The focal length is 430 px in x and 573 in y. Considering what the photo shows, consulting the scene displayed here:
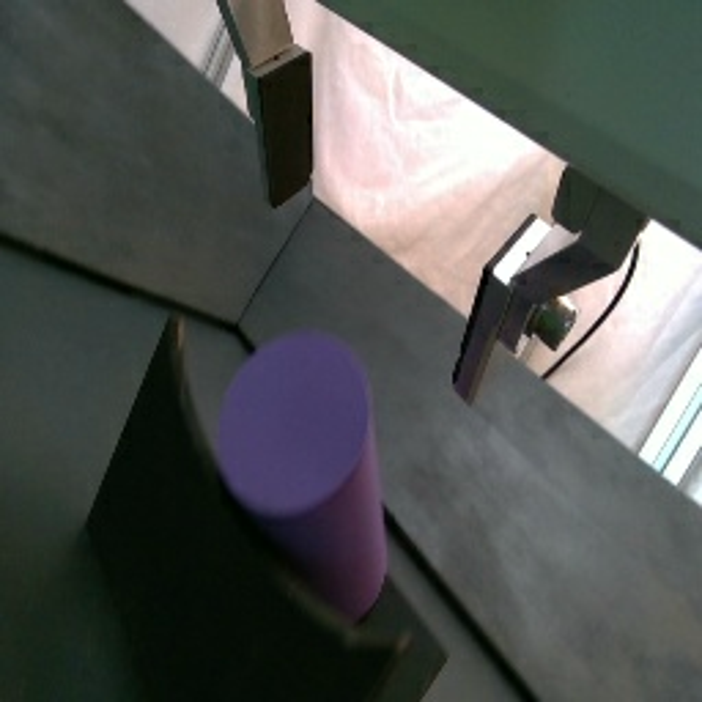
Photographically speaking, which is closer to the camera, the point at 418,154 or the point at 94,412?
the point at 94,412

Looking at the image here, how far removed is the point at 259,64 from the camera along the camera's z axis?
0.449 ft

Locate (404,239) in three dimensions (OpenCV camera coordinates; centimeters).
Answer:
(8.9, -12.3, 61.8)

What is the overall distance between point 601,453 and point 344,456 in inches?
13.38

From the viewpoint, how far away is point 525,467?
1.203 ft

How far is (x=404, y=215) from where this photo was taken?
2.046 feet

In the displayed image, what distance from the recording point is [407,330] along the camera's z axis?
1.508 ft

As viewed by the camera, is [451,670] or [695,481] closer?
[451,670]

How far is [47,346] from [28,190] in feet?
0.396

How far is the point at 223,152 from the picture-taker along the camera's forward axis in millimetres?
476

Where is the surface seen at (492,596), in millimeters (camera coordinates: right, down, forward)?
(108, 132, 308)

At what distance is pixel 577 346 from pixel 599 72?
1.609 ft

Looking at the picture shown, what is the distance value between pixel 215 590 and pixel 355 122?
2.178ft

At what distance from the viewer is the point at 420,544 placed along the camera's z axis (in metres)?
0.330

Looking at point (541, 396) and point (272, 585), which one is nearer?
point (272, 585)

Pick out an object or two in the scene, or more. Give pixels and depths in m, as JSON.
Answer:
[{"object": "fixture", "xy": [165, 467], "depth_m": 0.151}]

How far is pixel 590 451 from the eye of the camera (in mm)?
376

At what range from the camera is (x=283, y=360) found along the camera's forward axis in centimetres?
14.6
